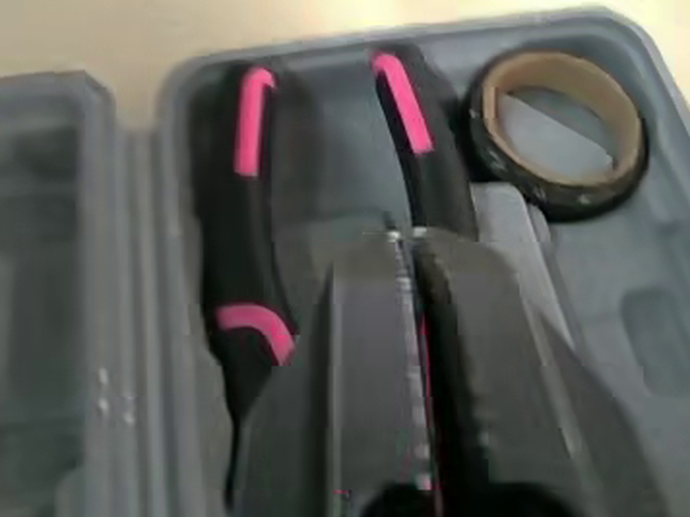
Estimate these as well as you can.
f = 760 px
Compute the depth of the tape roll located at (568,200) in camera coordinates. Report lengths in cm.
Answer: About 16.0 cm
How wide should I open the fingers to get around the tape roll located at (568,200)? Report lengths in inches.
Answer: About 1.6 in
